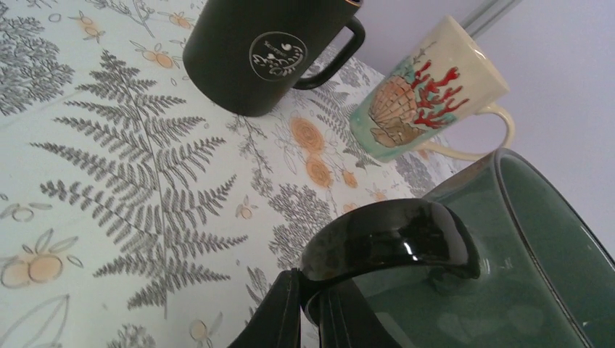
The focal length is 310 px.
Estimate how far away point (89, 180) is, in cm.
14.8
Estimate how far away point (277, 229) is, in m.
0.206
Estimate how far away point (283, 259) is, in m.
0.197
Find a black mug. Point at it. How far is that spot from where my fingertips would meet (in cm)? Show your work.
Where the fingertips would meet: pixel (315, 287), depth ≈ 9.5 cm
Black mug: pixel (259, 39), depth ≈ 19.2 cm
Forward = object depth − fingertip depth = 19.2 − 9.5 = 9.7 cm
Right of the fingertips ≈ -3.3 cm
Down from the fingertips ≈ -11.9 cm
Total distance = √(forward² + right² + down²) = √(9.7² + (-3.3)² + (-11.9)²) = 15.7 cm
